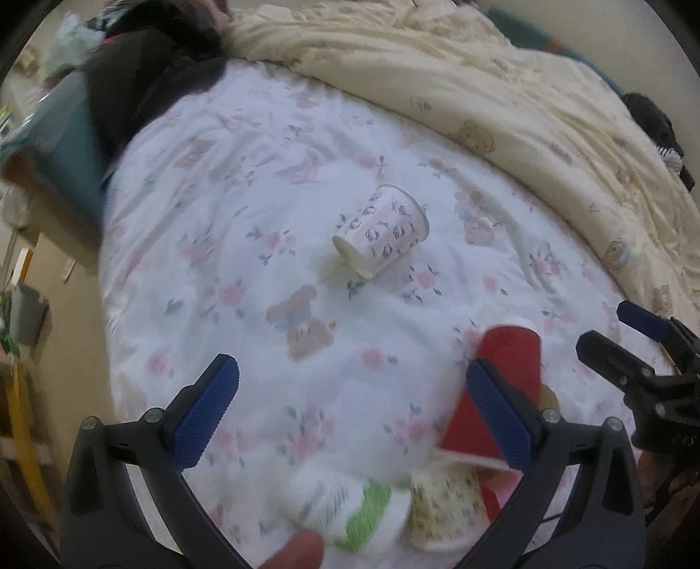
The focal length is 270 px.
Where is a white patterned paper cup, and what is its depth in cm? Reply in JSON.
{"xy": [382, 230], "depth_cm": 22.3}
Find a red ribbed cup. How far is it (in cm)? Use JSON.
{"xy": [515, 359], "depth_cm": 18.1}
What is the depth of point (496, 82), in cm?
35.9
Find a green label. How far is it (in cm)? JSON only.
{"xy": [367, 511], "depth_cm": 12.9}
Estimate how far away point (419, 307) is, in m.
0.256
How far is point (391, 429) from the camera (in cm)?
20.7
